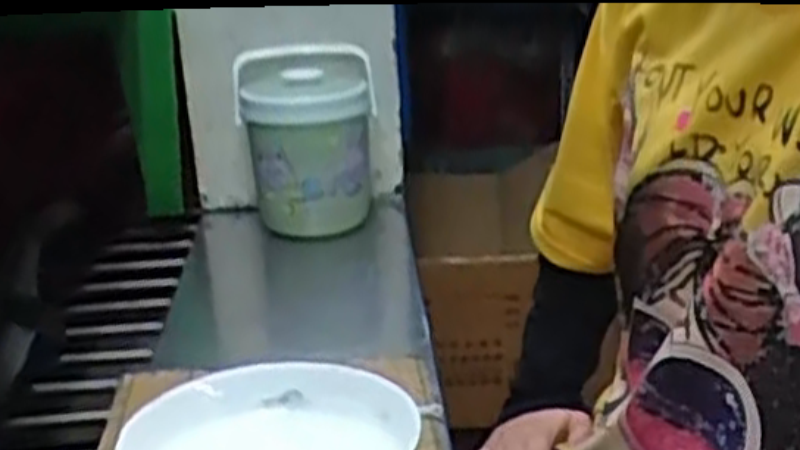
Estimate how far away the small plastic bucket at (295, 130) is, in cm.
128.1
